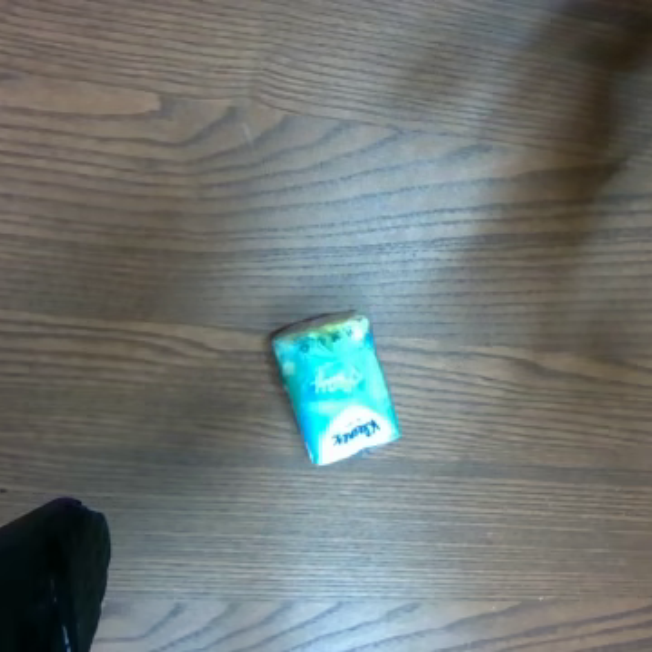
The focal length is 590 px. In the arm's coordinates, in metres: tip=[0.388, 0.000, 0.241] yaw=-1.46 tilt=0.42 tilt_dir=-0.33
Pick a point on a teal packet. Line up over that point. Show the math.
Teal packet: pixel (326, 354)
Where the gripper would land: (300, 361)
Error right in the image ~ 0.014 m
Error up in the image ~ 0.005 m
Image right, in the arm's axes = (cos(yaw), sin(yaw)) = (cos(-1.46), sin(-1.46)) = (0.111, -0.994)
Image up, in the arm's axes = (-sin(yaw), cos(yaw)) = (0.994, 0.111)
Move = error right * image right + error up * image up = 0.014 * (0.111, -0.994) + 0.005 * (0.994, 0.111) = (0.007, -0.013) m
Target = tip + move = (0.388, 0.000) + (0.007, -0.013) = (0.395, -0.013) m
Distance to move = sqrt(0.007**2 + (-0.013)**2) = 0.015 m
Lined up to begin with (within 0.02 m)? 0.015 < 0.02, so yes
